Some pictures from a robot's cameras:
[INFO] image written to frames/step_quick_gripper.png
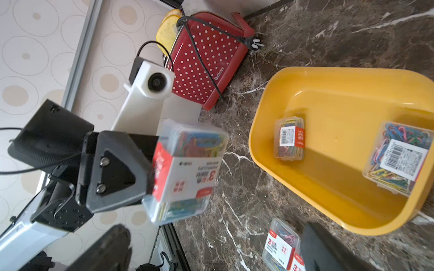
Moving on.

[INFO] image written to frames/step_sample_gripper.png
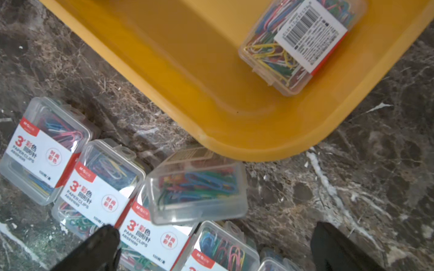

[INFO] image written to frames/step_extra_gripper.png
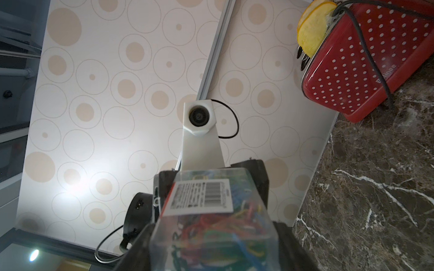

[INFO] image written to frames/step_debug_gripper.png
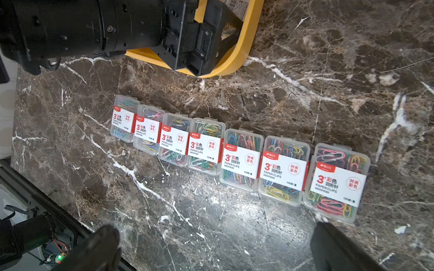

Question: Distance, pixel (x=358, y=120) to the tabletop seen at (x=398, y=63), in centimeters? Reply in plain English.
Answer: Somewhere around 6.6 cm.

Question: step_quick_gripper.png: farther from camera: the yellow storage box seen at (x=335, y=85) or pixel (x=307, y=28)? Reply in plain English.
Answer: The farther one is pixel (x=307, y=28).

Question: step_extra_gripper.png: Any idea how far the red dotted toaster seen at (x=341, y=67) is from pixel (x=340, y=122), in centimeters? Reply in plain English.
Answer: Estimated: 22.4 cm.

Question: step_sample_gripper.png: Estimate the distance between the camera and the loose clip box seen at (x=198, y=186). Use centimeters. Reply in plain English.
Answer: The camera is 11.1 cm from the loose clip box seen at (x=198, y=186).

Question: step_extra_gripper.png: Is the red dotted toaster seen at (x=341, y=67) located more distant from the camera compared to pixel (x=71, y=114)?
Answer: no

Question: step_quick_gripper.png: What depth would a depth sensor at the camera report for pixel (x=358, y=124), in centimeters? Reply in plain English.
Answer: Depth: 28.6 cm.

